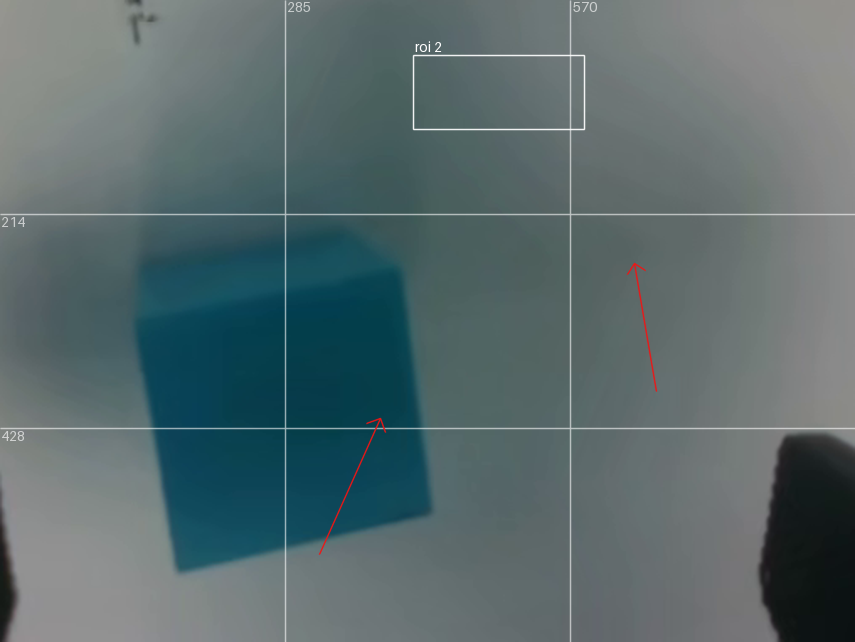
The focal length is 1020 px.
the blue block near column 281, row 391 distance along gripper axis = 1.3 inches
